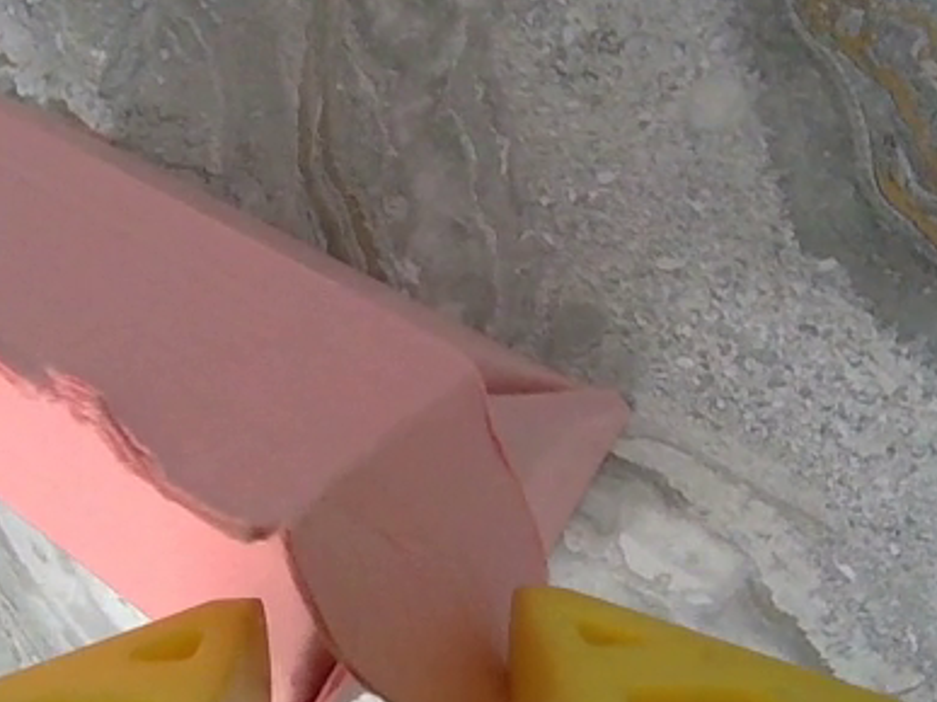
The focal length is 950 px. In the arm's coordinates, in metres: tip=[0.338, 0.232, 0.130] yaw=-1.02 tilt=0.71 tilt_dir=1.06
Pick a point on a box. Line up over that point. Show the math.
Box: at (88, 303)
Where the gripper would land: (389, 637)
Offset right in the picture ≈ -0.033 m
Offset up in the picture ≈ 0.036 m
Picture right, in the arm's axes = (cos(yaw), sin(yaw)) = (cos(-1.02), sin(-1.02)) = (0.523, -0.852)
Picture up, in the arm's axes = (-sin(yaw), cos(yaw)) = (0.852, 0.523)
Move = offset right · picture right + offset up · picture up = -0.033 · (0.523, -0.852) + 0.036 · (0.852, 0.523) = (0.013, 0.047) m
Goal = tip + move = (0.338, 0.232) + (0.013, 0.047) = (0.351, 0.279) m
Length of the move = √(0.013² + 0.047²) = 0.049 m
Lined up already (within 0.02 m)? 0.049 ≥ 0.02, so no
